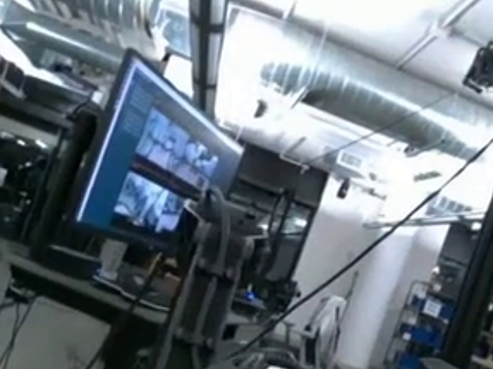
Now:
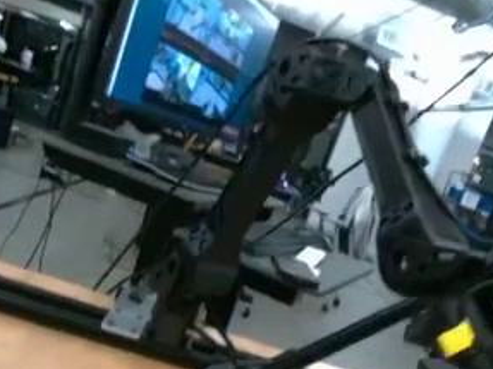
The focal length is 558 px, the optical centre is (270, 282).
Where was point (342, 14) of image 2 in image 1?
[304, 138]
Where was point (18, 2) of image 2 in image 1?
out of view
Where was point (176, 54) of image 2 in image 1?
[144, 182]
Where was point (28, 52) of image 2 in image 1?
[2, 169]
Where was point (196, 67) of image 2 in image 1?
[163, 195]
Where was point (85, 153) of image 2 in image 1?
[50, 274]
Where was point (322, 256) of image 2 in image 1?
out of view
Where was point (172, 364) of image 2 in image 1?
out of view
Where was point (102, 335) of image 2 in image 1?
out of view
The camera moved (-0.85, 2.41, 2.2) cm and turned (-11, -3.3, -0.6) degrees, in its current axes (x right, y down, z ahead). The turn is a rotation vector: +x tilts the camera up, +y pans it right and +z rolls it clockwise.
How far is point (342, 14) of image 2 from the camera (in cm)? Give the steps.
Match in image 1: (304, 138)
Lens distortion: small
Without the rotation = (304, 138) rotated by (11, 3.3, 0.6) degrees = (342, 16)
Shift in y = 16 − 14 = 2 px, too small to triangulate
Depth ≈ 477.8 cm
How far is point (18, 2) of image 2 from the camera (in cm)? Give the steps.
Match in image 1: out of view, so can't triangulate
Depth ≈ 490.6 cm
